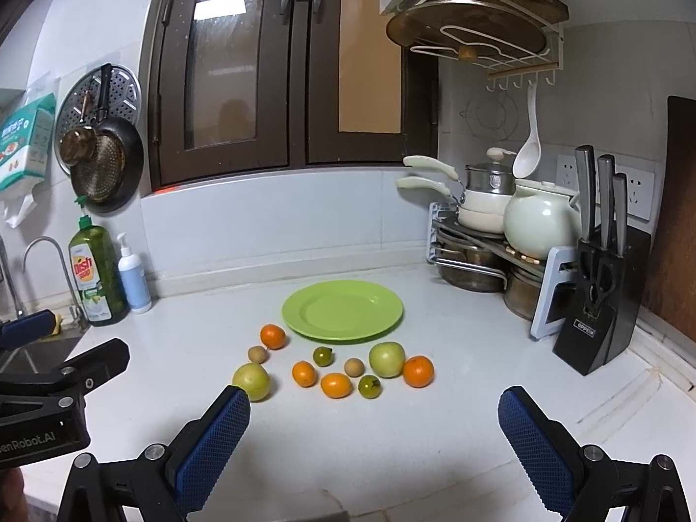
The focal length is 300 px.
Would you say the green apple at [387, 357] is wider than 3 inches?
no
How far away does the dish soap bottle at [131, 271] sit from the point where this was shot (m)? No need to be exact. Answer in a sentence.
The camera is separated from the dish soap bottle at [131, 271] by 0.50 meters.
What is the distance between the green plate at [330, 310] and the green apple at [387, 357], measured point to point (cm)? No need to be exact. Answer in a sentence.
The real-world distance between the green plate at [330, 310] and the green apple at [387, 357] is approximately 21 centimeters.
